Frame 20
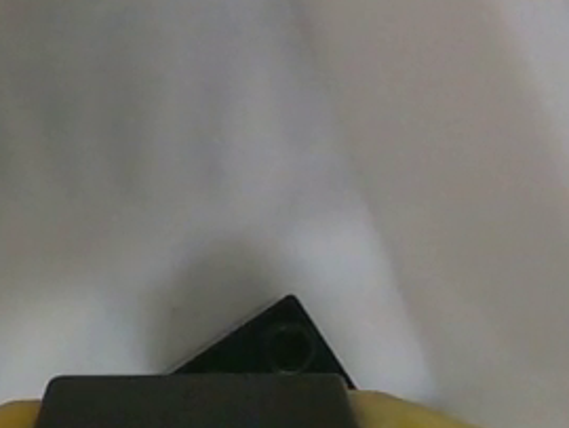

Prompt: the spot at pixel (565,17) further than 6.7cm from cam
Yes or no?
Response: yes

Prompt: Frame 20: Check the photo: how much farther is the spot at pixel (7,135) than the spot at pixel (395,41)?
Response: About 2.3cm.

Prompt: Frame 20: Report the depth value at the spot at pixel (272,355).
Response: Approximately 15.9cm.

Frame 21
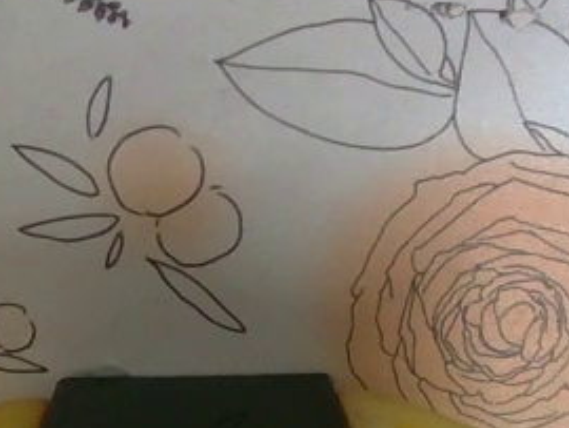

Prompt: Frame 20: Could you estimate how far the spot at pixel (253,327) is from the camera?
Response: Estimated at 16.0cm.

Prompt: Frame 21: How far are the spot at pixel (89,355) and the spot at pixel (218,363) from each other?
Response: It comes to 1.5cm.

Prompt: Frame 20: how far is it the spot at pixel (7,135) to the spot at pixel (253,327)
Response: Around 6.8cm.

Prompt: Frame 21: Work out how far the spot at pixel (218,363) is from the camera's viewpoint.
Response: About 9.5cm from the camera.

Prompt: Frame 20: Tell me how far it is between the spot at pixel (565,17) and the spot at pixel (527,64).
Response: approx 0.9cm

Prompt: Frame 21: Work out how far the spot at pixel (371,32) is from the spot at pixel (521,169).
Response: 2.3cm

